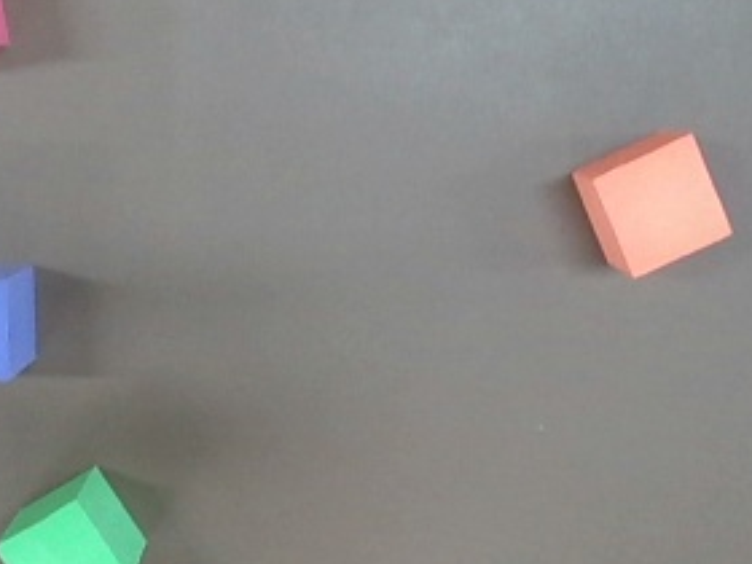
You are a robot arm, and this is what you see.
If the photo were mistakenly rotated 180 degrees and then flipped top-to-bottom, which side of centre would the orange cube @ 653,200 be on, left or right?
Left

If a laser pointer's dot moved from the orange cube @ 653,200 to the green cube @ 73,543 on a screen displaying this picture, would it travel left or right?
Left

